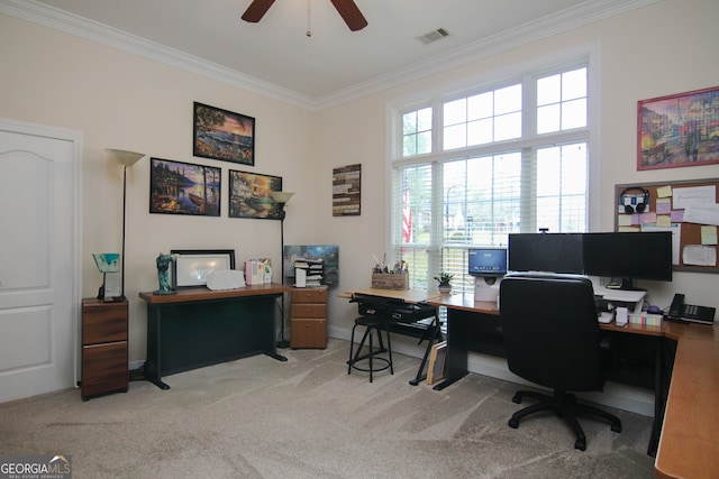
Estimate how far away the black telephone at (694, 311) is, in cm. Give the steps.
Opposite edges: (669, 305), (716, 312)
Actual size across the line of sight ≈ 30.4 cm
Size in pixels = √((716 − 669)² + (312 − 305)²) = 48 px
Focal length ≈ 370 px
Depth = focal length × actual size / size in pixels = 370 × 30.4 / 48 = 234.3 cm
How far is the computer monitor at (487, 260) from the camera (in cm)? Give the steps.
Opposite edges: (467, 262), (507, 262)
Actual size across the line of sight ≈ 34.5 cm
Size in pixels = 507 − 467 = 40 px
Depth = focal length × actual size / size in pixels = 370 × 34.5 / 40 = 319.1 cm
